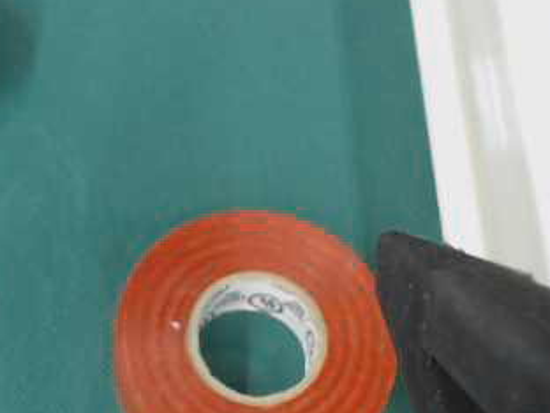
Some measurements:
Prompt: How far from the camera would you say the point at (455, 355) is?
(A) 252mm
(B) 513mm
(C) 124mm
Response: (C) 124mm

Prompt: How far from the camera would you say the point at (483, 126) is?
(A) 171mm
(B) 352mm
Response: (B) 352mm

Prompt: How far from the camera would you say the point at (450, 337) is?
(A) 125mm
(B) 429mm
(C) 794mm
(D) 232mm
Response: (A) 125mm

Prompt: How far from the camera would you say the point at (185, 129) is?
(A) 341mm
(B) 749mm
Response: (A) 341mm

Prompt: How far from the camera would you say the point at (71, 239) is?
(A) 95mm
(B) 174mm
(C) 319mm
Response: (C) 319mm

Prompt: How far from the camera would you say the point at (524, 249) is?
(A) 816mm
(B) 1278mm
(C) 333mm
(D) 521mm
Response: (C) 333mm

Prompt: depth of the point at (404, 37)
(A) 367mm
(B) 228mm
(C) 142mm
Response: (A) 367mm

